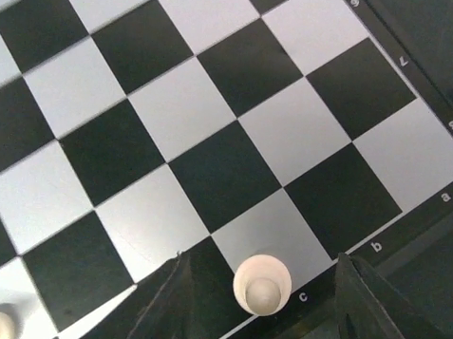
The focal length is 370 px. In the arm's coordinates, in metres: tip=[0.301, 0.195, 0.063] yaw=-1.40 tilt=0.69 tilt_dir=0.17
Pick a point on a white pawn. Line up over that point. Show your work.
White pawn: at (262, 279)
Spot straight below the gripper: (264, 267)
Gap right in the picture ≈ -0.001 m
Gap up in the picture ≈ -0.004 m
Picture right, in the arm's axes = (cos(yaw), sin(yaw)) = (cos(-1.40), sin(-1.40)) = (0.170, -0.985)
Picture up, in the arm's axes = (-sin(yaw), cos(yaw)) = (0.985, 0.170)
Move = gap right · picture right + gap up · picture up = -0.001 · (0.170, -0.985) + (-0.004) · (0.985, 0.170) = (-0.004, 0.000) m
Target = tip + move = (0.301, 0.195) + (-0.004, 0.000) = (0.297, 0.195) m
Distance to move = √((-0.004)² + 0.000²) = 0.004 m
Lined up to begin with (within 0.02 m)? 0.004 < 0.02, so yes
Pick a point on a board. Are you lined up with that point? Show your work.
Board: at (176, 84)
Spot straight below the gripper: (264, 267)
Gap right in the picture ≈ -0.035 m
Gap up in the picture ≈ 0.070 m
Picture right, in the arm's axes = (cos(yaw), sin(yaw)) = (cos(-1.40), sin(-1.40)) = (0.170, -0.985)
Picture up, in the arm's axes = (-sin(yaw), cos(yaw)) = (0.985, 0.170)
Move = gap right · picture right + gap up · picture up = -0.035 · (0.170, -0.985) + 0.070 · (0.985, 0.170) = (0.063, 0.046) m
Target = tip + move = (0.301, 0.195) + (0.063, 0.046) = (0.364, 0.241) m
Distance to move = √(0.063² + 0.046²) = 0.078 m
Lined up (within 0.02 m)? 0.078 ≥ 0.02, so no
